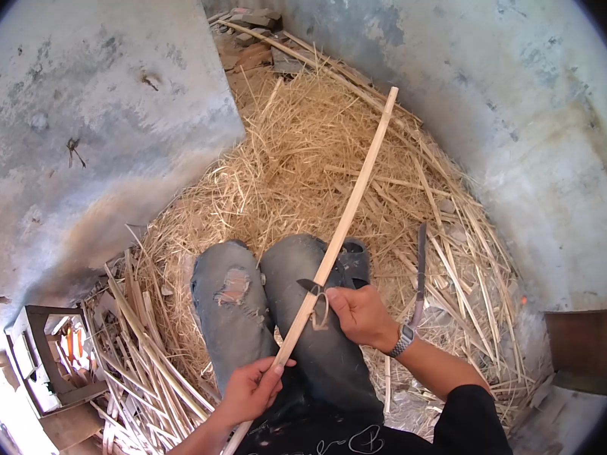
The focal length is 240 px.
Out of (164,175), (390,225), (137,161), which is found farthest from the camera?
(390,225)

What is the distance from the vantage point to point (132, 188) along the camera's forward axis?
2.002 feet

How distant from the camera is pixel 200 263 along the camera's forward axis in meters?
0.333

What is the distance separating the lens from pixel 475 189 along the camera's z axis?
0.843m

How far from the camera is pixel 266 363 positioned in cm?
30.3

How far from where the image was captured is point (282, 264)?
0.343 metres

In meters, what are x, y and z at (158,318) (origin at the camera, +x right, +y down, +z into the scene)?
(-0.576, 0.365, 0.754)

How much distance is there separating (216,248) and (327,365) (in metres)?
0.261

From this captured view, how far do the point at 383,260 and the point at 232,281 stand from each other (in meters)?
0.618

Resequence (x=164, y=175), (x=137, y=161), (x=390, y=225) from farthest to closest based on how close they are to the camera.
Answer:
(x=390, y=225), (x=164, y=175), (x=137, y=161)

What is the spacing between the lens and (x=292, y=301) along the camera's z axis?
13.18 inches

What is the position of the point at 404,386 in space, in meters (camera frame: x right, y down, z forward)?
(0.406, 0.629, 0.705)

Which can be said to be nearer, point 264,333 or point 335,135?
point 264,333

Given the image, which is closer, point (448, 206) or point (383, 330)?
point (383, 330)

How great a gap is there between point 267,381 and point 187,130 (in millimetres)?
678

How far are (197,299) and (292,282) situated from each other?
0.155 metres

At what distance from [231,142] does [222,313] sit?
665 millimetres

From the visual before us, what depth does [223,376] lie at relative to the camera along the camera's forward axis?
0.333 meters

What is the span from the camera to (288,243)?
1.212 ft

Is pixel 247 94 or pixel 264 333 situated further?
pixel 247 94

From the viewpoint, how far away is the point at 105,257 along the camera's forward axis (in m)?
0.731

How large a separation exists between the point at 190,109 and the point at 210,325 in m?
0.565

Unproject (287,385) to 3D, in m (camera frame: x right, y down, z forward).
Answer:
(-0.031, 0.337, 0.419)
